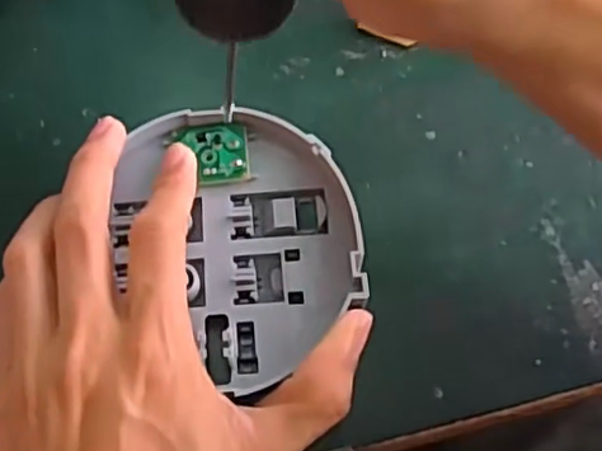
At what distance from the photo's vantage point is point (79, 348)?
0.236m

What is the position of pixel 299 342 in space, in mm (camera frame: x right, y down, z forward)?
(-2, 40, 274)

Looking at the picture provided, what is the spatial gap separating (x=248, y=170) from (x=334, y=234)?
0.132 feet

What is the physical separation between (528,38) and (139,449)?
0.160m

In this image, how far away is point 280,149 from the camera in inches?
11.68

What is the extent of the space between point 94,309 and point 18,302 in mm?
28

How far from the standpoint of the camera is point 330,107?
31.6cm

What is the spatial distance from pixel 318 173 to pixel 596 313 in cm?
11.3

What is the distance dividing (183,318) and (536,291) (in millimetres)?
136

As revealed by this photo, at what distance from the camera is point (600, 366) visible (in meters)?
0.295

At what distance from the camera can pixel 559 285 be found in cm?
30.2

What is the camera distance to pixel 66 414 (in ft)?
0.763

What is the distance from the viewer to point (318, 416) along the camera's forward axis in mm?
253

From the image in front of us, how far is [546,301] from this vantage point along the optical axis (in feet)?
0.987

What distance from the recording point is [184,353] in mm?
244

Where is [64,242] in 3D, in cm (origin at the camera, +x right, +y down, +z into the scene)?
(-7.9, 0.5, 24.7)

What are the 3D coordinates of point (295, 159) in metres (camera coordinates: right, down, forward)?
(-0.003, -0.026, 0.296)
